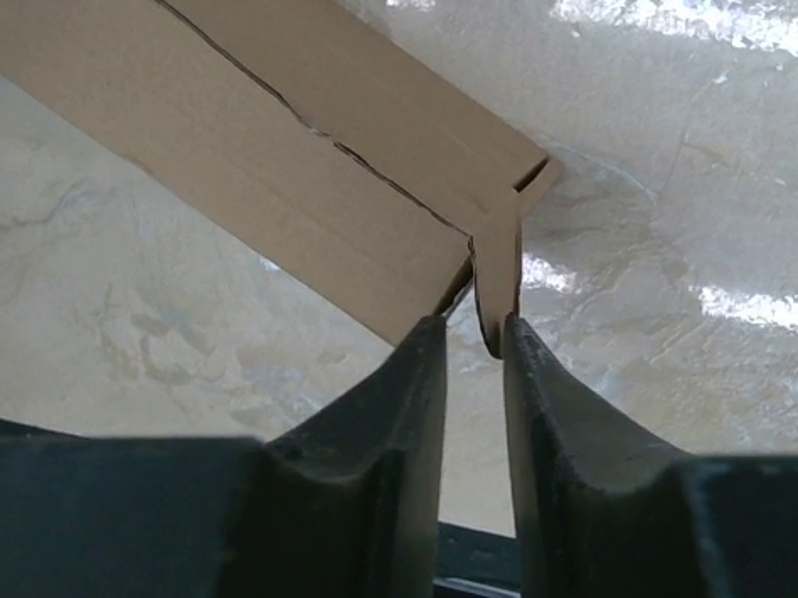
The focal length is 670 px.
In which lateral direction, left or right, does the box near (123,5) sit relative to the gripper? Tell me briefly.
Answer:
From what I can see, left.
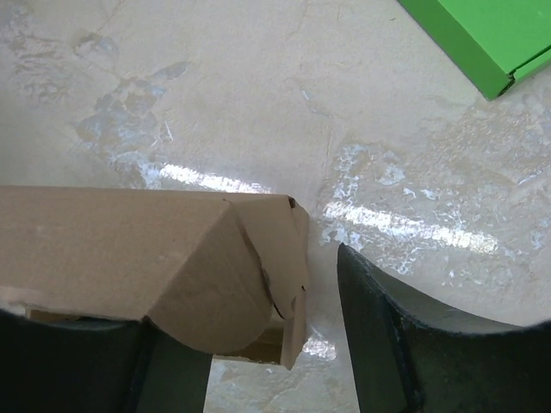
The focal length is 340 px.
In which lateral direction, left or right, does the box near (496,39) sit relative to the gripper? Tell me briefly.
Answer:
From what I can see, right.
